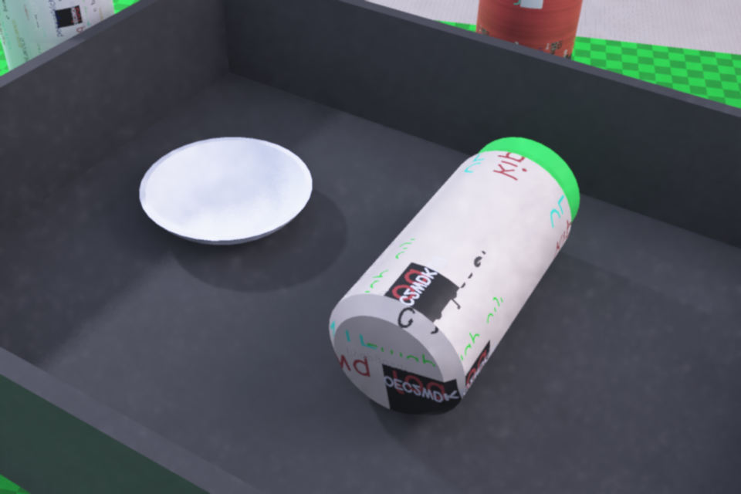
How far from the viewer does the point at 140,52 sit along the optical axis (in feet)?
1.622

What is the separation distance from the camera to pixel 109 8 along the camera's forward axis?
512 millimetres

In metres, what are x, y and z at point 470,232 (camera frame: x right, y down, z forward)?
(0.041, -0.006, 0.362)

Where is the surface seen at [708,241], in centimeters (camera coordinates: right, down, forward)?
(17.5, -0.3, 45.8)

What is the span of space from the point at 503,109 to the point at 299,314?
16.6 centimetres

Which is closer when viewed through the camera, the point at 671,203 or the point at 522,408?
the point at 522,408

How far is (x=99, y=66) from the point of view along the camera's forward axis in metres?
0.470

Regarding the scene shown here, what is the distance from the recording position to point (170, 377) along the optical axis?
37.9 centimetres

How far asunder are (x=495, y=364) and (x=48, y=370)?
19.5 cm

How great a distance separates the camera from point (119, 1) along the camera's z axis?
654 mm

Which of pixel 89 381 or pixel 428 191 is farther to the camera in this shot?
pixel 428 191

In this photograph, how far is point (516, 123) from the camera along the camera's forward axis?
483 mm

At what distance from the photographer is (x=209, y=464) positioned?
10.29 inches

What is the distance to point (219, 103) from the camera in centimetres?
54.7

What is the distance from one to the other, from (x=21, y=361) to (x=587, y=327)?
0.807ft

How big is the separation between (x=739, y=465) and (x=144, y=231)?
29.7cm

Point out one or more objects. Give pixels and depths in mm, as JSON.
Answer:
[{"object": "jar", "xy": [455, 279], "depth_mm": 344}]

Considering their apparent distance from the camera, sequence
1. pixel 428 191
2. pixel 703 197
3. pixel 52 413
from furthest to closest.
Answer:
pixel 428 191, pixel 703 197, pixel 52 413
